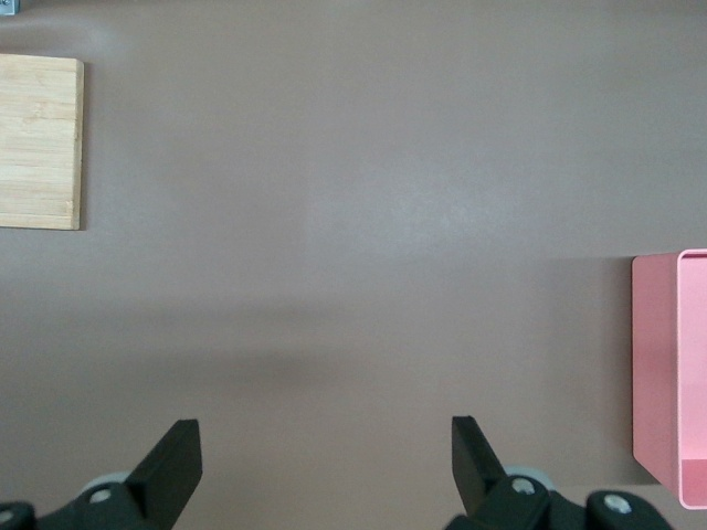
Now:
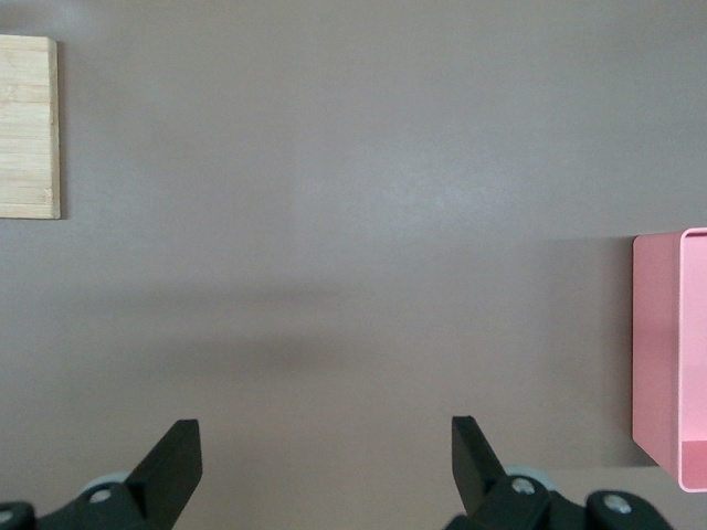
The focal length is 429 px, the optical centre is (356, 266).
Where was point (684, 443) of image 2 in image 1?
[684, 461]
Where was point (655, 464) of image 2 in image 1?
[656, 482]
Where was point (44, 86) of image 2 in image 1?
[71, 104]
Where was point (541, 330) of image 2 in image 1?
[543, 347]
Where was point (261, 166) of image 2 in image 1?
[274, 183]
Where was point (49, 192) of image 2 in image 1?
[70, 204]
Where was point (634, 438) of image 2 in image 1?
[635, 456]
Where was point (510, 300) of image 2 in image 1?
[513, 317]
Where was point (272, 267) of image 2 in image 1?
[282, 281]
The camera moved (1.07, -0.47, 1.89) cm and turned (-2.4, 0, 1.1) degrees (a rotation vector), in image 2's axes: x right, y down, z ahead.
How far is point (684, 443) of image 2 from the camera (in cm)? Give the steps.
Match in image 1: (684, 461)
Lens distortion: small
Without the rotation = (684, 461) rotated by (2.4, 0, -1.1) degrees = (682, 434)
Shift in y = 434 - 443 = -9 px, too small to triangulate
Depth ~ 60.3 cm
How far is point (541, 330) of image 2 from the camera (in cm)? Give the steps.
Match in image 1: (543, 347)
Lens distortion: small
Without the rotation = (543, 347) rotated by (2.4, 0, -1.1) degrees = (543, 325)
Shift in y = 325 - 330 = -5 px, too small to triangulate
Depth ~ 60.1 cm
